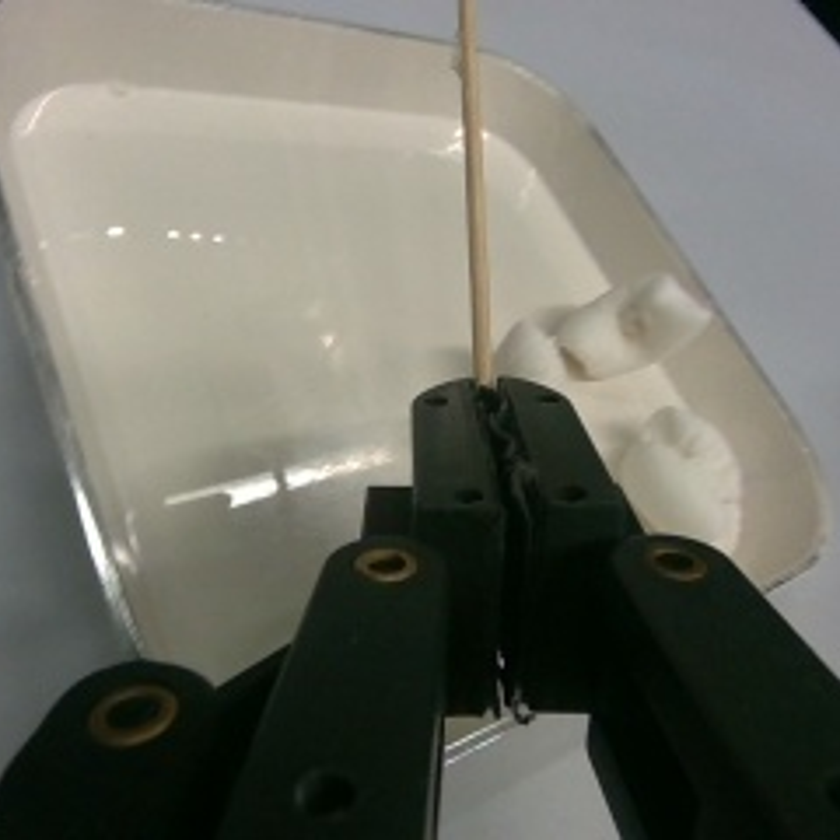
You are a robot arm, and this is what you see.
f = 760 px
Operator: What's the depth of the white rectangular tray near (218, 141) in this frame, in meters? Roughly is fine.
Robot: 0.16 m
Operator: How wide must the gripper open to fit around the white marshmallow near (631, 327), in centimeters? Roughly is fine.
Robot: 2 cm
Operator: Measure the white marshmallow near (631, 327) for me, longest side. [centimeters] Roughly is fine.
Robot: 3 cm
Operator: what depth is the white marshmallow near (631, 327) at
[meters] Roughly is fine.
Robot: 0.16 m
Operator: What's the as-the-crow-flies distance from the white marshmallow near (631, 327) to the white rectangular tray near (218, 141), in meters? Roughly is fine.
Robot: 0.10 m
